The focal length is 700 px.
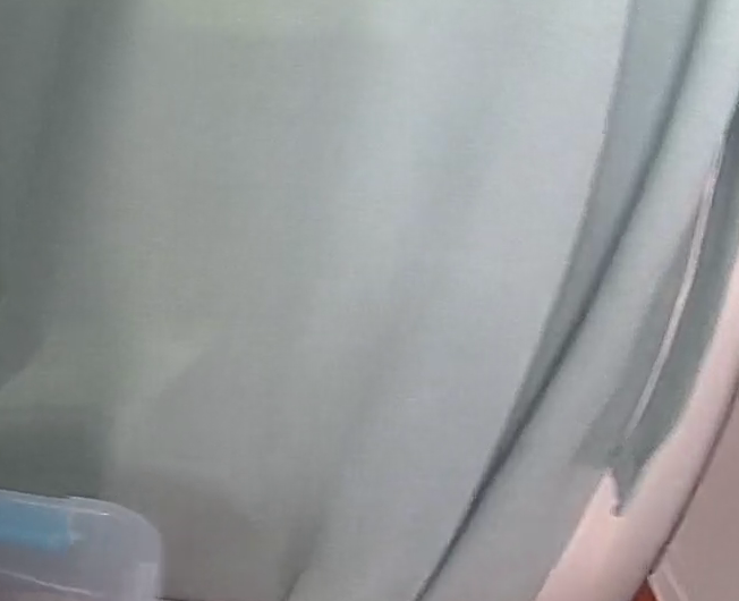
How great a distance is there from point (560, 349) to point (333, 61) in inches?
9.79

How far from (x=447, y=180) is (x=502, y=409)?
0.16 metres

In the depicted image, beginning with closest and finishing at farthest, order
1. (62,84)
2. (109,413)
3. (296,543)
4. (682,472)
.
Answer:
(62,84)
(109,413)
(296,543)
(682,472)

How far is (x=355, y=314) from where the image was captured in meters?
0.44

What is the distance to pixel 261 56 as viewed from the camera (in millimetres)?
359

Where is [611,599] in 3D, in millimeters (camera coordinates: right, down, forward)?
(252, 274, 616)

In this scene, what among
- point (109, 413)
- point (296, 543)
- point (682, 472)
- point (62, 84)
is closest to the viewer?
point (62, 84)

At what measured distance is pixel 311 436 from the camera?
0.47 m

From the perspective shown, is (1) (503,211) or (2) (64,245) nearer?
(2) (64,245)

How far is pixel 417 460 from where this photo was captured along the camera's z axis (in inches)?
18.92

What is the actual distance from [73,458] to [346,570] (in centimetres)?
23.3

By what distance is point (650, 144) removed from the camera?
0.45m

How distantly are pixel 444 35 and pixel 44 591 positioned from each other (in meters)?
0.41

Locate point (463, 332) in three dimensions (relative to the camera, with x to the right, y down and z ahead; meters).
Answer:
(0.060, 0.019, 0.447)

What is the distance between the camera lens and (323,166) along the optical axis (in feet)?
1.30

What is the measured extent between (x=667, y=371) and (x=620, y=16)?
25.0 cm

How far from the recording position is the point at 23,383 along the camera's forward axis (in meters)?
0.39

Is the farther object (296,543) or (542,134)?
(296,543)

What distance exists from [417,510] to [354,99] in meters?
0.29

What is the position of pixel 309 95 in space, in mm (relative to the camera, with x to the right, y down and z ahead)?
(-28, -115, 378)

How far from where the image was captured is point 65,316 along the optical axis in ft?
1.24

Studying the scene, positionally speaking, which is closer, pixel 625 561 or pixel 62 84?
pixel 62 84

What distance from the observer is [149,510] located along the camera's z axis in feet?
1.50
